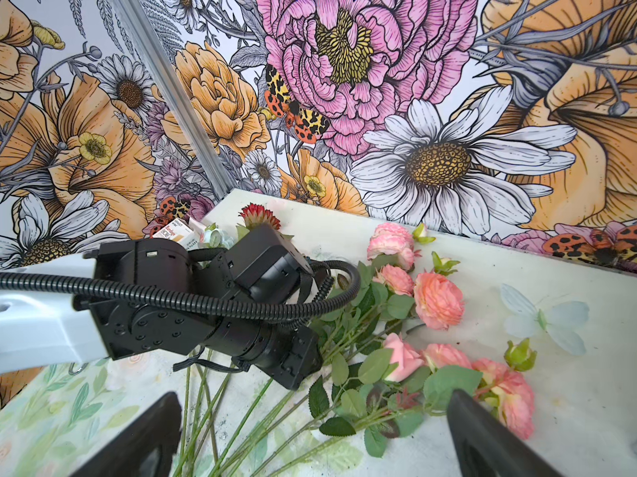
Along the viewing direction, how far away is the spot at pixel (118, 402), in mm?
Approximately 428mm
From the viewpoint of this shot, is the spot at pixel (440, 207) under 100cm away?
Yes
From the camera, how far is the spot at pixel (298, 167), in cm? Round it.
Approximately 65cm
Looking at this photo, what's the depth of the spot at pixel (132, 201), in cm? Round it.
Approximately 64cm
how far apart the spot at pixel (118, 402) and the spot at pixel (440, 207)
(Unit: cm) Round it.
Approximately 66cm
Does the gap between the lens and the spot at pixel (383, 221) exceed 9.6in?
Yes
